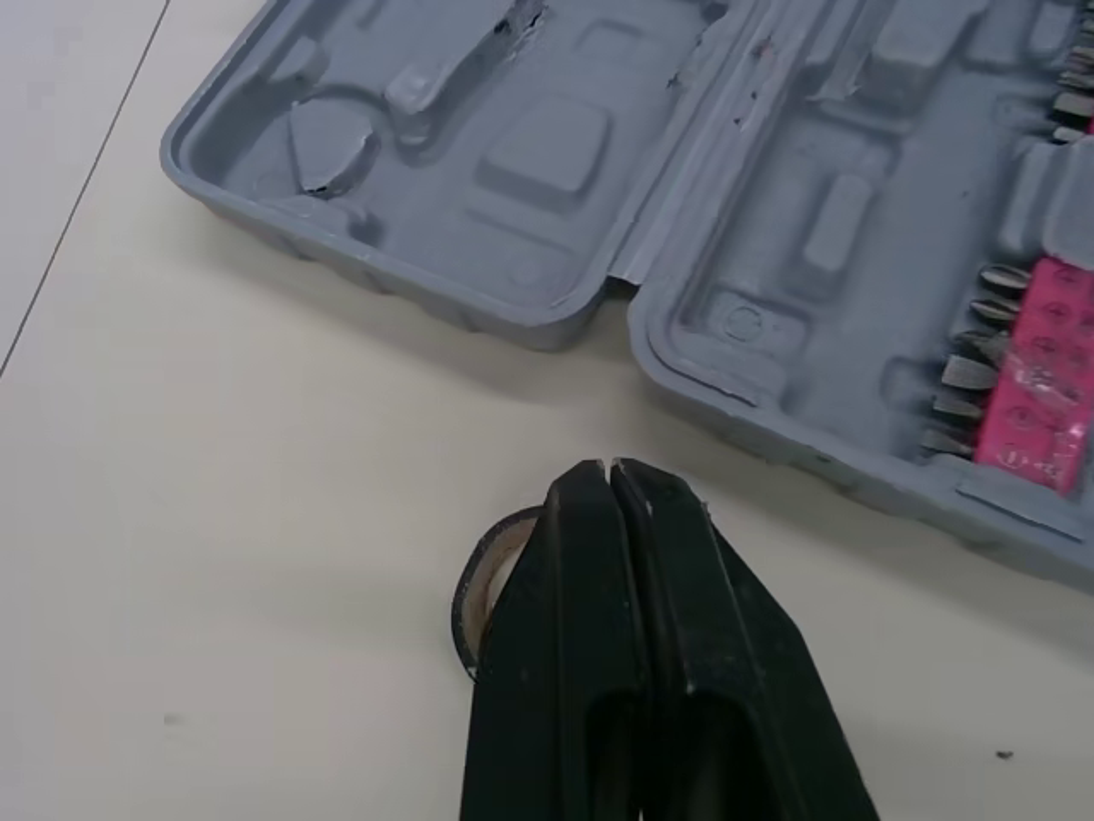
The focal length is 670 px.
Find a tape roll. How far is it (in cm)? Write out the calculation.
Position in the image: (482, 582)
Edge pixels: (458, 653), (513, 513)
Size in pixels = sqrt((513 - 458)**2 + (653 - 513)**2) = 150 px
Real size ~ 2.9 cm
Depth = focal length * real size / size in pixels = 670 * 2.9 / 150 = 13.0 cm
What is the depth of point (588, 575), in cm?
6.6
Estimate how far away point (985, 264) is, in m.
0.143
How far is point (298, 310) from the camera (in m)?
0.166
